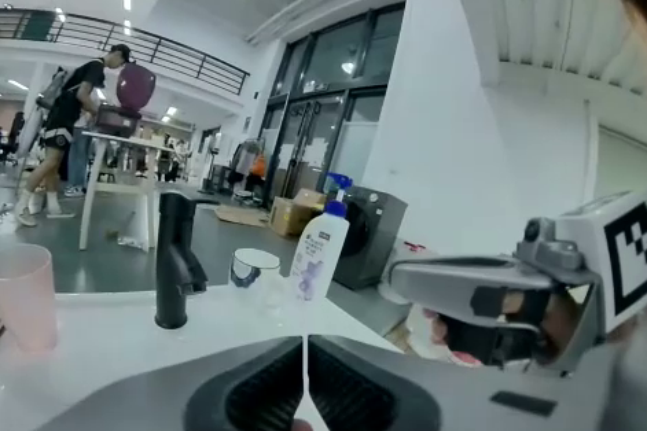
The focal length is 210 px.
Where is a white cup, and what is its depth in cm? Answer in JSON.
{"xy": [254, 275], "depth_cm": 28.8}
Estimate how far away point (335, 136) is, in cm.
321.0
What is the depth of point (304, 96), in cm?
371.8
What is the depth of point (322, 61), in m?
3.677
